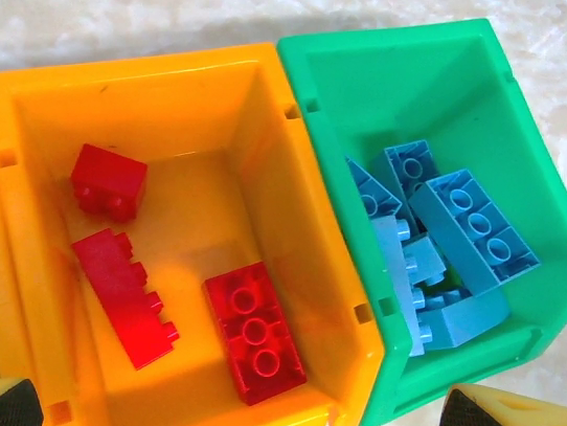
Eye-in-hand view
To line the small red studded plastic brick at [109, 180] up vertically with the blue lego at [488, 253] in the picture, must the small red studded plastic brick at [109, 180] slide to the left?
No.

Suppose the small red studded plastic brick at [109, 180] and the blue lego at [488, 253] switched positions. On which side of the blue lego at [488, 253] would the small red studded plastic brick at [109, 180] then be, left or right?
Right.

